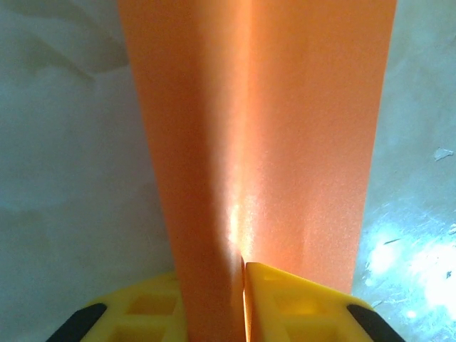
To reach the orange sheet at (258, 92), how far do I go left or right, up or down, forward or back?
(A) right: 8 millimetres / up: 59 millimetres / forward: 5 millimetres (B) right: 8 millimetres / down: 59 millimetres / forward: 5 millimetres
(A) right: 8 millimetres / up: 59 millimetres / forward: 5 millimetres

